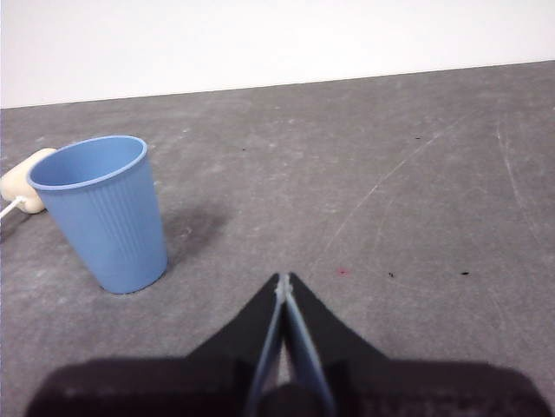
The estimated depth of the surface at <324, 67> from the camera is 71.0 cm.
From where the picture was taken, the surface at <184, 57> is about 72.8 cm away.
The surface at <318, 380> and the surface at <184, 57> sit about 74.7 cm from each other.
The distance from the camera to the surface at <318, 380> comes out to 7.7 cm.
